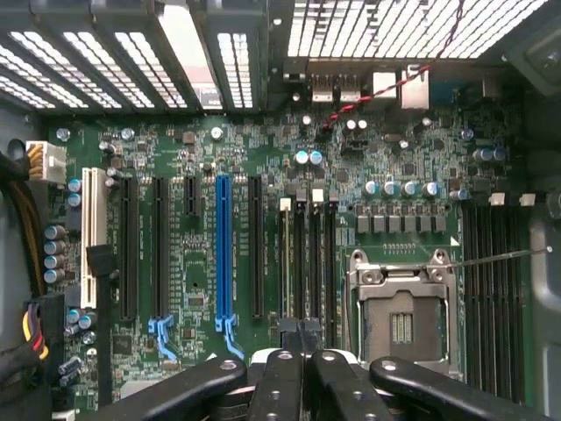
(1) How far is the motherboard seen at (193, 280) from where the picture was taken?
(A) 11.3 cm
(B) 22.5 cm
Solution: B
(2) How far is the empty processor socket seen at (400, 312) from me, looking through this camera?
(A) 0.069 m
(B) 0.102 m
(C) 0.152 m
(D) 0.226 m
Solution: D
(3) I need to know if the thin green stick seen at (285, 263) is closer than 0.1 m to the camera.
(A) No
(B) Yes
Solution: A
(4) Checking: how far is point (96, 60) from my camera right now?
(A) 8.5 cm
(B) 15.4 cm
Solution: B
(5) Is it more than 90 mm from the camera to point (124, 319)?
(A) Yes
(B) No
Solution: A
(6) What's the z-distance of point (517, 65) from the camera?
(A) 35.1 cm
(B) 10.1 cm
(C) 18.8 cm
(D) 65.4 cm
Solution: C
